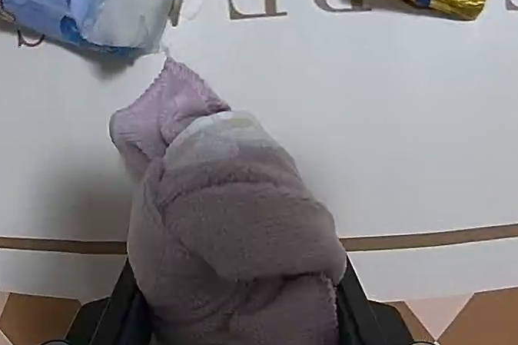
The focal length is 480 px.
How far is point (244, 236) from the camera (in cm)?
9.1
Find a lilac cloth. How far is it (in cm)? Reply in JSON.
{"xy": [238, 259], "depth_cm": 9.1}
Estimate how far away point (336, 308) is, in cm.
9.3
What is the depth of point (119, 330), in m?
0.083
